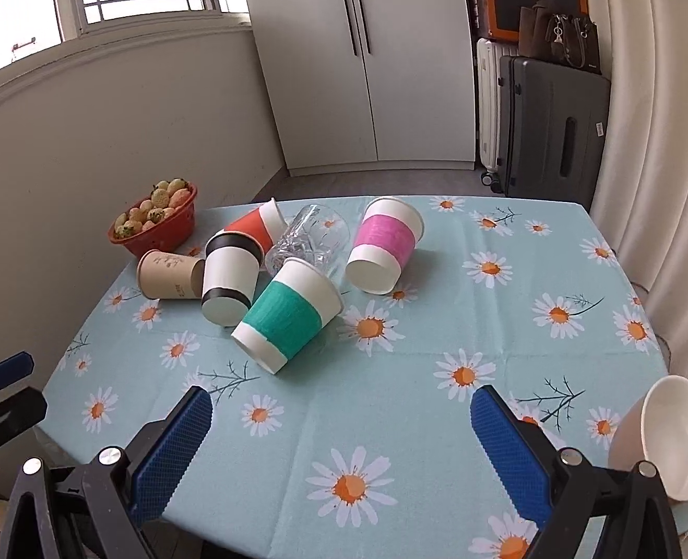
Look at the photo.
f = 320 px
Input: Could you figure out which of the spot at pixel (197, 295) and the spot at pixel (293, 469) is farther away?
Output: the spot at pixel (197, 295)
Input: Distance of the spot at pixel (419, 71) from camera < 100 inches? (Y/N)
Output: Y
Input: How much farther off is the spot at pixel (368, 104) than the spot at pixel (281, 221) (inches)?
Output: 39.1 inches
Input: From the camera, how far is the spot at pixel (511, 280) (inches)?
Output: 12.9 inches
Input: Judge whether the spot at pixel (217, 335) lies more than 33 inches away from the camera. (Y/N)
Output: N
